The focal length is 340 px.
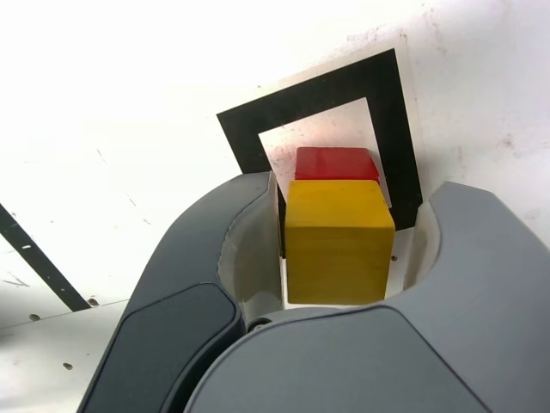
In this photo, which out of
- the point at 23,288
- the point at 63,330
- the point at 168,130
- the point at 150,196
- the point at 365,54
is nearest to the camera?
the point at 365,54

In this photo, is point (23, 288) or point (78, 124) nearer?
point (78, 124)

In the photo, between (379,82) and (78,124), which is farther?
(78,124)

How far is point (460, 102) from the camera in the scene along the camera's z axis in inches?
6.78

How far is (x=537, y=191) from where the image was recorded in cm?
19.2

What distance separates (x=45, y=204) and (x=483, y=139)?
0.904 feet

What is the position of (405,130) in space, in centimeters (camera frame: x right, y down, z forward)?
(7.2, -4.2, 18.2)

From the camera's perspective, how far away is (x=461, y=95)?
0.170 meters

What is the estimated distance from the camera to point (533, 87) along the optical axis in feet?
0.543

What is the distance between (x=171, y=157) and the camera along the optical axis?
202 mm

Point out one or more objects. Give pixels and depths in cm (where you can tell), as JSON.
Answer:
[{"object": "yellow cube", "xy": [337, 249]}, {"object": "red cube", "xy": [335, 164], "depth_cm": 16.8}]

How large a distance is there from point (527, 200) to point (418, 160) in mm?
71

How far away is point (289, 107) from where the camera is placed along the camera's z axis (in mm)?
181

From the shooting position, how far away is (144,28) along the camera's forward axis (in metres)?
0.168

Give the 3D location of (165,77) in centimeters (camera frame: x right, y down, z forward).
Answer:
(-5.7, -6.9, 17.9)

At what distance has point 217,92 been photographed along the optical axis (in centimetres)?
18.0

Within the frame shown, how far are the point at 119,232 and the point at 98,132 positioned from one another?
72 mm

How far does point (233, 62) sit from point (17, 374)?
0.378 metres
